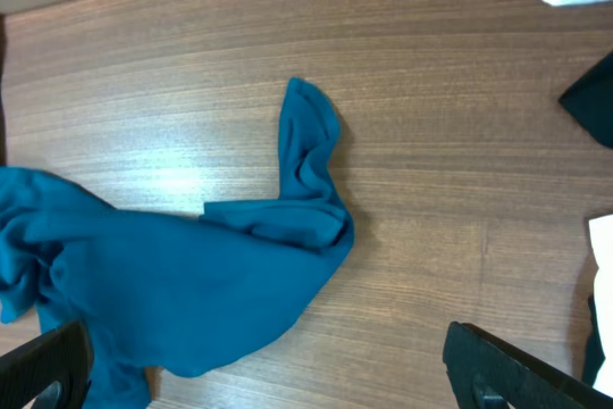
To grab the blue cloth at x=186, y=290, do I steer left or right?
left
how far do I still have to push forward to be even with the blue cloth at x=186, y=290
26 cm
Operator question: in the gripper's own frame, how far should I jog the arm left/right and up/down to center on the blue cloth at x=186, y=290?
10 cm left, then 19 cm down
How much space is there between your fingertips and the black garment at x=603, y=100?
35 cm
